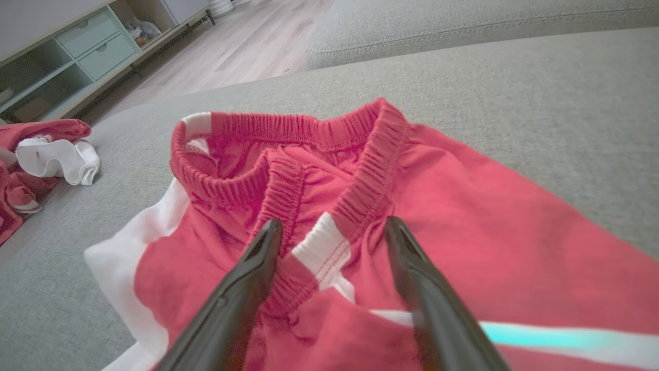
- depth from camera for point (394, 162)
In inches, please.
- about 5 inches
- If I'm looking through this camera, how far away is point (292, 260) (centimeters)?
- about 11 centimeters
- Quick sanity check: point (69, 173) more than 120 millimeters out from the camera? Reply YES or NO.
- YES
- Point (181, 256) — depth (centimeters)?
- about 12 centimeters
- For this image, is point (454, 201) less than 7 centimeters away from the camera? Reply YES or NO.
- NO
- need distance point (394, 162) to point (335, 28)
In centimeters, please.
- about 40 centimeters
